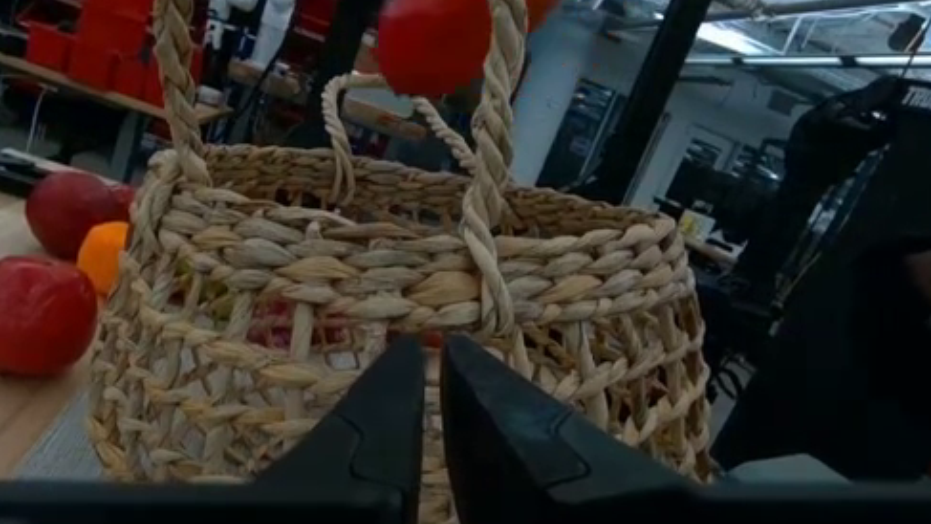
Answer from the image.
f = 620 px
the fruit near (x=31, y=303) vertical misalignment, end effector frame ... down 9.9 centimetres
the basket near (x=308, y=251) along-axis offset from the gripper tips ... 7.3 centimetres
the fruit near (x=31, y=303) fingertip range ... 35.3 centimetres
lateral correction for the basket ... left
